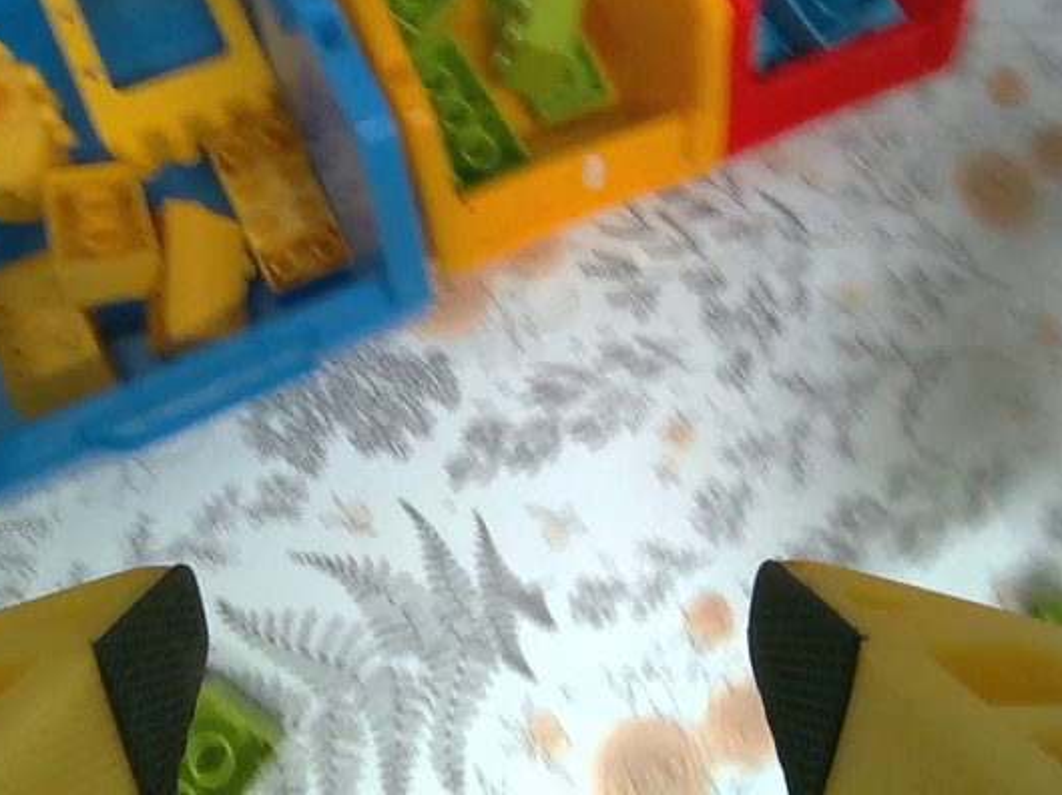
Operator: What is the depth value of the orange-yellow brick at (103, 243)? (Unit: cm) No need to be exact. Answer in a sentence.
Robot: I'd say 26 centimeters.
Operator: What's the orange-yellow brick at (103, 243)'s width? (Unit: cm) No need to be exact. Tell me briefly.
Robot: Somewhere near 3 centimeters.
